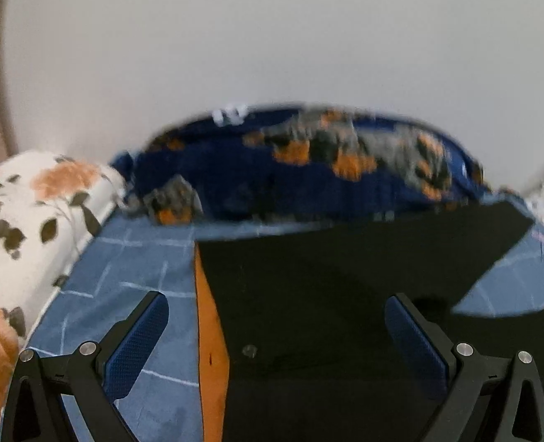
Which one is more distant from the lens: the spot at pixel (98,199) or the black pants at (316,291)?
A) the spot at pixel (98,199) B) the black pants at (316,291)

A

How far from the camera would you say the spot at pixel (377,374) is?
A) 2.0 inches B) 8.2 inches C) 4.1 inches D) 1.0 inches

B

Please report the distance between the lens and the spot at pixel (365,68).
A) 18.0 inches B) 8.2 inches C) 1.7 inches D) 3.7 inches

A

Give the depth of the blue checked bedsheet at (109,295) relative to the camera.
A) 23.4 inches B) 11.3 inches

B

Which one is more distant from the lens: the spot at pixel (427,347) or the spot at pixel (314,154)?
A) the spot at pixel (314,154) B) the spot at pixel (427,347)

A

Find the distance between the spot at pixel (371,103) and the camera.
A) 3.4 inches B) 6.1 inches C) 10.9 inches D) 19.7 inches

D

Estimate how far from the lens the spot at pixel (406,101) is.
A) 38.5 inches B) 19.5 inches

B

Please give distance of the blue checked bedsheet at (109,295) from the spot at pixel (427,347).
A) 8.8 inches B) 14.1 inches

B

